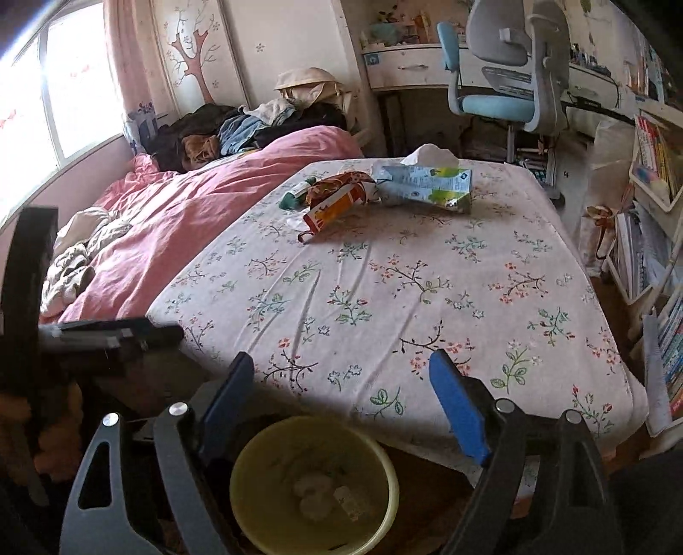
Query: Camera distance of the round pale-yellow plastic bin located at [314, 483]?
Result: Along the camera's viewing axis, the round pale-yellow plastic bin located at [314, 483] is 39.2 centimeters out.
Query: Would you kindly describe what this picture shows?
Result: A robot gripper is held in front of a table with a floral cloth and some snack packets on it, in a bedroom with a pink-covered bed, a desk and a swivel chair.
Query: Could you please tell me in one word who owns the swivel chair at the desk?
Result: Unknown
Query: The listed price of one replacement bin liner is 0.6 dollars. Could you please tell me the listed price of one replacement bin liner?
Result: 0.6 dollars
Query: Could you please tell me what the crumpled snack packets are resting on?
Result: The cloth-covered table
